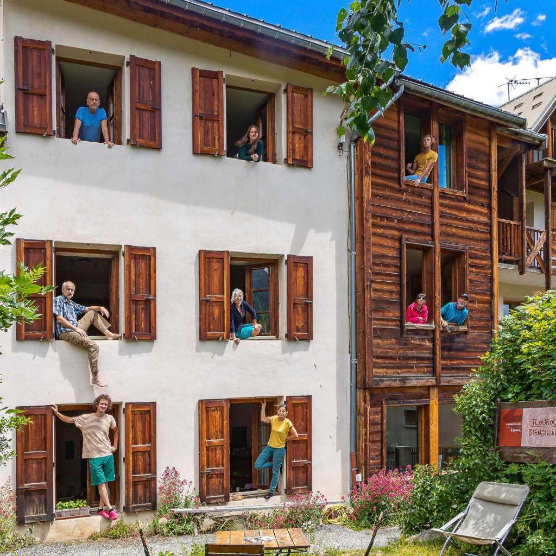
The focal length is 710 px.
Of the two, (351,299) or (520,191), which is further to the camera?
(520,191)

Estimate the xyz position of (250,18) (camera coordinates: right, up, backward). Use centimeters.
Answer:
(-45, 415, -1135)

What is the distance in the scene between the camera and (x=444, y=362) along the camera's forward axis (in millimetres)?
13898

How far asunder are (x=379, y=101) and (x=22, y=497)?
7473mm

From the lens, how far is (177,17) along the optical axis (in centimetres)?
1102

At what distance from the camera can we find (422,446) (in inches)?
530

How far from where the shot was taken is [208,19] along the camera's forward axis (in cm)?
1116

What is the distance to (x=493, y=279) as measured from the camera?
1501 cm

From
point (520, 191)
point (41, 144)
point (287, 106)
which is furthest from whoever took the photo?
point (520, 191)

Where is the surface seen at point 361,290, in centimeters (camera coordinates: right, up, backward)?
(149, -23, -1263)

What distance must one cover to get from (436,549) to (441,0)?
6.59 meters

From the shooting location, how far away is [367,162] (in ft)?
42.2

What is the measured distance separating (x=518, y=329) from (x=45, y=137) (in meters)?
7.09

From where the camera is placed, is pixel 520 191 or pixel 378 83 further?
pixel 520 191

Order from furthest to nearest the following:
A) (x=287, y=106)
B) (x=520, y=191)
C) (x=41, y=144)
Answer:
(x=520, y=191), (x=287, y=106), (x=41, y=144)

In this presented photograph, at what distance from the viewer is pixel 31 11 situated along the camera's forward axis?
1026 cm

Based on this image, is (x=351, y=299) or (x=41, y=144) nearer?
(x=41, y=144)

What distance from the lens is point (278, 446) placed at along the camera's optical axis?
11.3 m

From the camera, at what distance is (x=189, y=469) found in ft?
35.8

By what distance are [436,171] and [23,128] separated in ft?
25.6

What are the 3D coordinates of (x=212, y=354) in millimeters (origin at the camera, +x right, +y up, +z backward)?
(-1039, -1220, -11266)

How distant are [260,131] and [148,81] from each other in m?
2.34

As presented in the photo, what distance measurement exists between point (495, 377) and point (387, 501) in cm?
335
